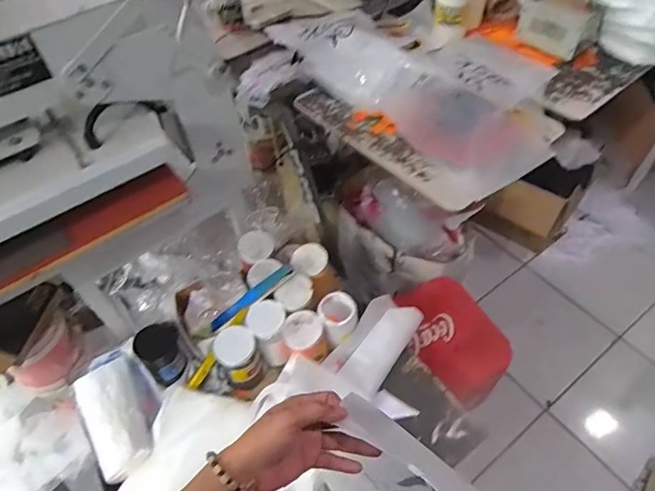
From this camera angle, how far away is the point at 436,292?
1.317m

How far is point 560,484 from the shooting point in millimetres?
1321

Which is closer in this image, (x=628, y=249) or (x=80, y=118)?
(x=80, y=118)

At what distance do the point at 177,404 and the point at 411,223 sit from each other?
2.713 feet

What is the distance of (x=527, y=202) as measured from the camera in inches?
67.54

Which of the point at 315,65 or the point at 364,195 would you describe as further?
the point at 364,195

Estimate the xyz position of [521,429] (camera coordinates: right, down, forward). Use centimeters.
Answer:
(58.4, 55.5, 139.8)

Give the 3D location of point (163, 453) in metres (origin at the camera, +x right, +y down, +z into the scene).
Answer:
(-0.363, 0.462, 1.032)

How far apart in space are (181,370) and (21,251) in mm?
469

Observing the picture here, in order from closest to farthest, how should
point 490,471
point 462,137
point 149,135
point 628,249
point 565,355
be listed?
point 149,135 → point 462,137 → point 490,471 → point 565,355 → point 628,249

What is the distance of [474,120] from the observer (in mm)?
1044

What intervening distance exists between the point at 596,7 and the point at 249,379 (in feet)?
4.127

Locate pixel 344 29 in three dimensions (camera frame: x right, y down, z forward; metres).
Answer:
(0.046, -0.575, 1.238)

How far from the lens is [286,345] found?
1074 millimetres

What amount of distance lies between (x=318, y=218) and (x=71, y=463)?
3.500 ft

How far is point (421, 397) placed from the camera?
1.108 m

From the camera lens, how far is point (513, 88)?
3.895ft

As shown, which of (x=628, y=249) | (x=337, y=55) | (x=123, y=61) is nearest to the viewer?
(x=123, y=61)

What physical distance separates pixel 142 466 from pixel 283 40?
3.731 ft

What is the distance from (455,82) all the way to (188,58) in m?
0.657

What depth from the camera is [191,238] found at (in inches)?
62.50

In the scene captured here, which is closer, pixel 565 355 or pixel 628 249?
pixel 565 355

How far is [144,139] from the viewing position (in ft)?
3.000
